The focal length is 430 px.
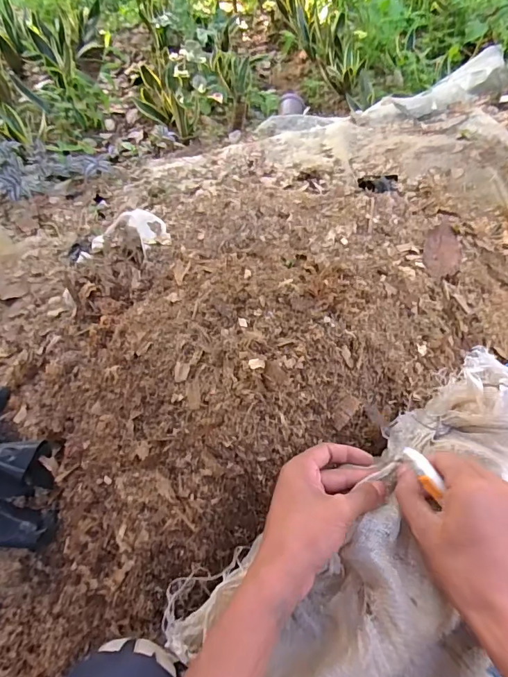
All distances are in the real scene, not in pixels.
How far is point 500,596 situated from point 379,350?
0.291 m

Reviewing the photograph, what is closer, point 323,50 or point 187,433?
point 187,433

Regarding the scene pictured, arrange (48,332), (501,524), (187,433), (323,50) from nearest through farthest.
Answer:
(501,524) < (187,433) < (48,332) < (323,50)

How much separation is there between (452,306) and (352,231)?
259 mm

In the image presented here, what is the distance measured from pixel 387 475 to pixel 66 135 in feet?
8.246

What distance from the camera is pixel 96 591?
566 mm

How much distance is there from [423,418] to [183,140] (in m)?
1.913

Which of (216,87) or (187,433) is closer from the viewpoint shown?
(187,433)

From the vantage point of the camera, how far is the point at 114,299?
2.685 feet

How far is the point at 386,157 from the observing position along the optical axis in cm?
132.1

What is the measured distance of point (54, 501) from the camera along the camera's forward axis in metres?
0.655

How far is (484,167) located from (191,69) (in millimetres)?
1758

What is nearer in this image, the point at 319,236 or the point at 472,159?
the point at 319,236

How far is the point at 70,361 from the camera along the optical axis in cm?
76.8

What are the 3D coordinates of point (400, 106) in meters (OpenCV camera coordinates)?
(0.517, -0.822, 1.535)

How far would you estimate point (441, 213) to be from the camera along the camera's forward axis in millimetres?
975

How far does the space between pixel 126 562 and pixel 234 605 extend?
0.920 feet

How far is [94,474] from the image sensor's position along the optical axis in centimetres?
60.2

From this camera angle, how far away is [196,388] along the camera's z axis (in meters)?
0.522

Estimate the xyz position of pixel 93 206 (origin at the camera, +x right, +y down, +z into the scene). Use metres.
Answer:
(-0.512, -0.421, 1.380)

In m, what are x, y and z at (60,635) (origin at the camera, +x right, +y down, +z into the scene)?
(-0.259, 0.396, 0.578)

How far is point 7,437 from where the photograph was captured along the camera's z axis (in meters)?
0.704

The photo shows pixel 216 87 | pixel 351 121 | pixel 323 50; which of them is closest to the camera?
pixel 351 121
